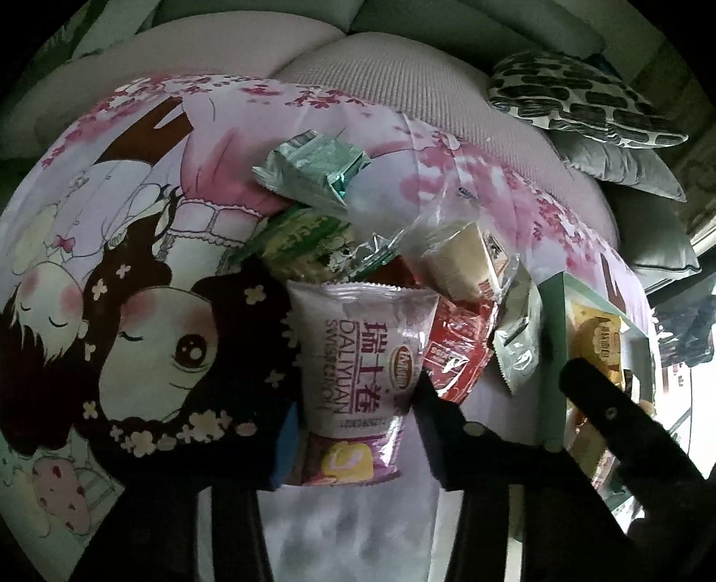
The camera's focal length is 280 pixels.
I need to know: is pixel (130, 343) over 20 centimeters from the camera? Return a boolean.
false
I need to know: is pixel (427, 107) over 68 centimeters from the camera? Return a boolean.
false
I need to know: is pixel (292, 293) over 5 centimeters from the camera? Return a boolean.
true
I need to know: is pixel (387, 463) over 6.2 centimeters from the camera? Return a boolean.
true
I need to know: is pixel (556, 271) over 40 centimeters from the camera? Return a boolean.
false
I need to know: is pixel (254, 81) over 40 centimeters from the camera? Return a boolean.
false
